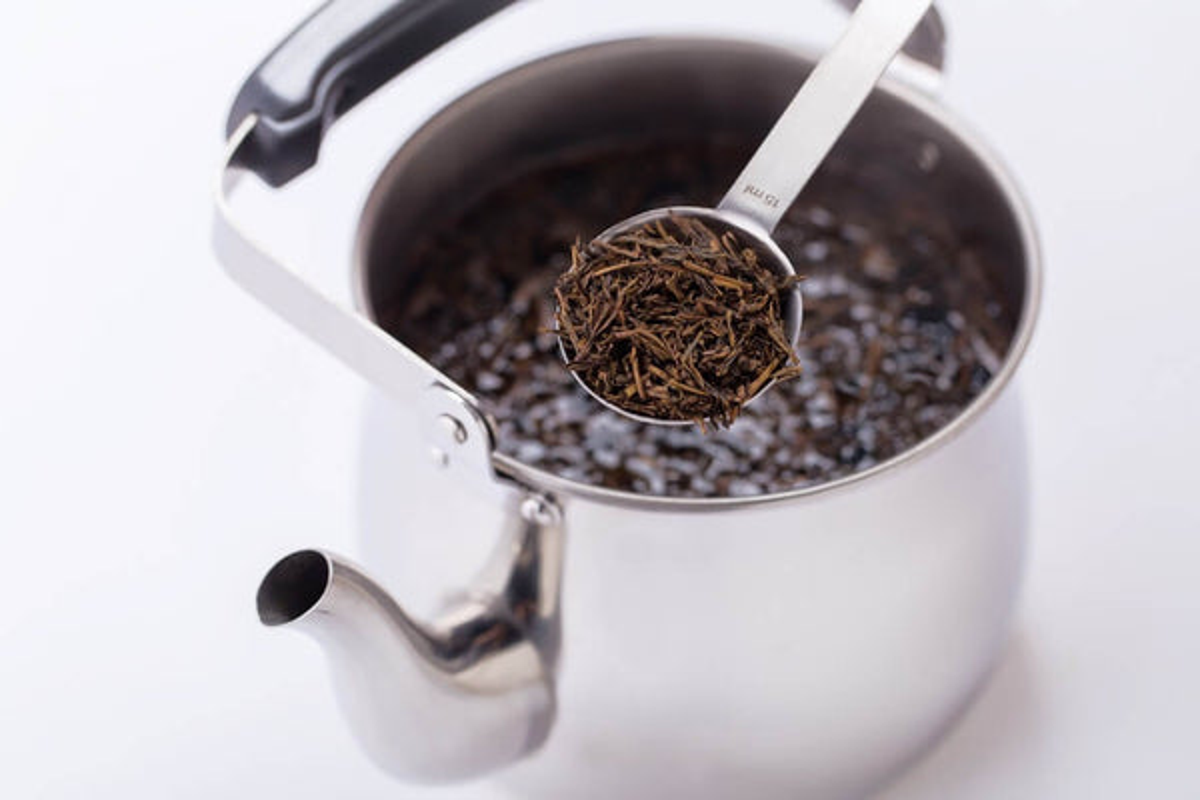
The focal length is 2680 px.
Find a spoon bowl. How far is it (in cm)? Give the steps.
Position in the image: (721, 229)
Opposite edges: (585, 391), (765, 233)
Apparent span = √((765 - 585)² + (391 - 233)²) = 240 px
Actual span ≈ 3.9 cm
Distance = focal length × actual span / apparent span = 2680 × 3.9 / 240 = 43.5 cm
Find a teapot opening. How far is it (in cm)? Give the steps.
Position in the image: (663, 143)
Opposite edges: (363, 221), (1035, 305)
Apparent span = √((1035 - 363)² + (305 - 221)²) = 677 px
Actual span ≈ 12.5 cm
Distance = focal length × actual span / apparent span = 2680 × 12.5 / 677 = 49.5 cm
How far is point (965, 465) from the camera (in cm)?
44.0
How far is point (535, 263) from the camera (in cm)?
50.8
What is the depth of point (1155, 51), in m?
0.629
